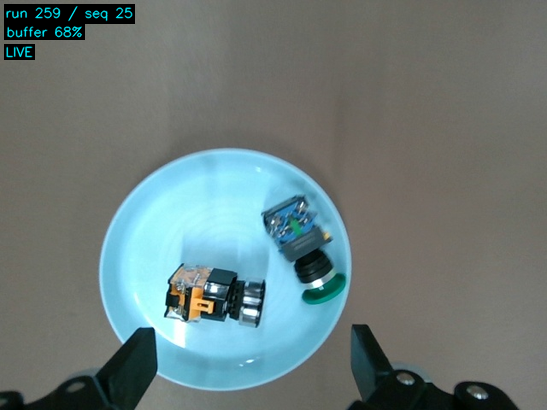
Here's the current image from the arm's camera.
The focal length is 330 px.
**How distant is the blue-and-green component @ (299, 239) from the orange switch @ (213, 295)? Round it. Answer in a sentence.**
The actual distance between the orange switch @ (213, 295) and the blue-and-green component @ (299, 239) is close to 0.07 m.

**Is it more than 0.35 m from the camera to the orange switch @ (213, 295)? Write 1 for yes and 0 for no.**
0

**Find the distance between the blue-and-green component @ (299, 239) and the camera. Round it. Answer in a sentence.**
The blue-and-green component @ (299, 239) lies at roughly 0.24 m from the camera.

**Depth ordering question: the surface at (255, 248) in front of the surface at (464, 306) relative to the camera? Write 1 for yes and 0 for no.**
1

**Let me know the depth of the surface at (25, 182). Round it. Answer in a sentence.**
In this image, the depth of the surface at (25, 182) is roughly 0.23 m.

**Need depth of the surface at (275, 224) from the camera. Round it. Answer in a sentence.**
Along the camera's viewing axis, the surface at (275, 224) is 0.24 m out.

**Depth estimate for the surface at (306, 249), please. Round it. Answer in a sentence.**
From the lens, the surface at (306, 249) is about 0.24 m away.

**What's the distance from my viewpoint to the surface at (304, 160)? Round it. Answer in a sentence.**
The surface at (304, 160) lies at roughly 0.26 m from the camera.

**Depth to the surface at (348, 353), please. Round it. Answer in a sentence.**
The surface at (348, 353) appears at a camera distance of 0.29 m.

